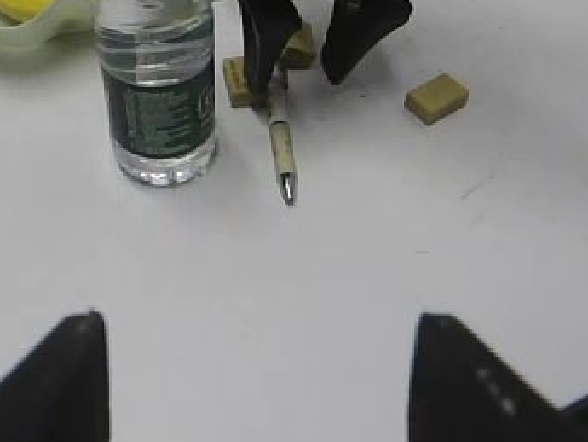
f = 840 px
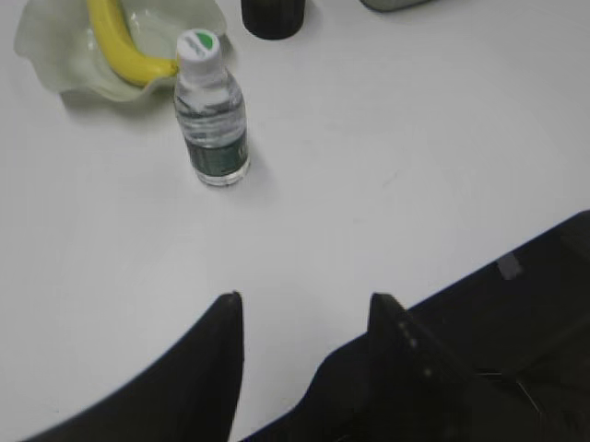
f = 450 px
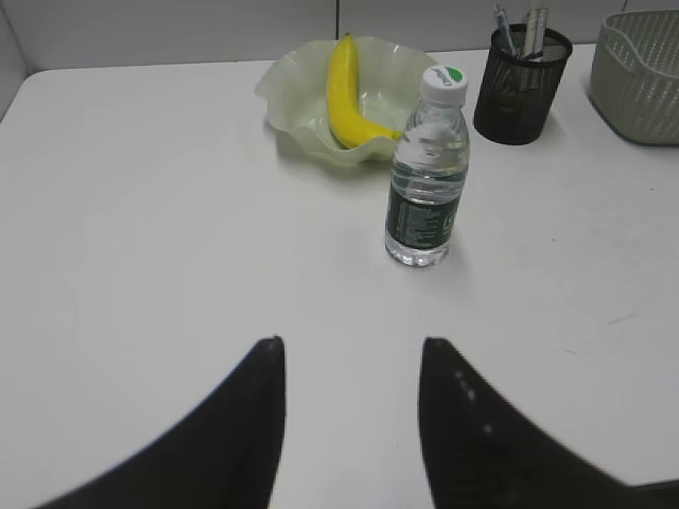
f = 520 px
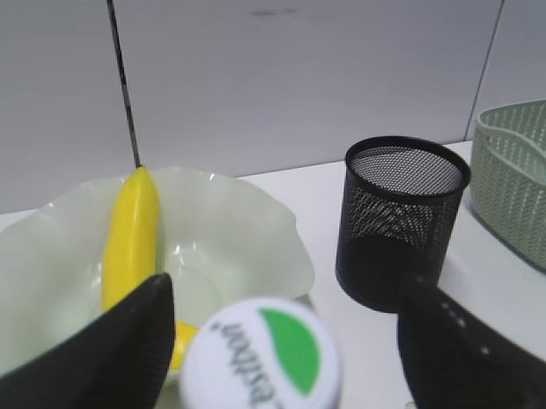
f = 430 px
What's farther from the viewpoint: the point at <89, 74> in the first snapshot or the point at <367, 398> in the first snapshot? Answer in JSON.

{"result": "point at <89, 74> in the first snapshot"}

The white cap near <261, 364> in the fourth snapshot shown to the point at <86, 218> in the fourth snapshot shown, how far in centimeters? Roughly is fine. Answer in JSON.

{"result_cm": 29}

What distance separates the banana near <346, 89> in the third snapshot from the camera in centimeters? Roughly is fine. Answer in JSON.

{"result_cm": 58}

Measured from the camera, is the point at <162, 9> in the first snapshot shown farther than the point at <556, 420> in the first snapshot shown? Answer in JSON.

{"result": true}

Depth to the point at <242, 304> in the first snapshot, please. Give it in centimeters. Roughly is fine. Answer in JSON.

{"result_cm": 41}

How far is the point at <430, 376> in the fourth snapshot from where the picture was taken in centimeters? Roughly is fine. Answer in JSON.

{"result_cm": 10}

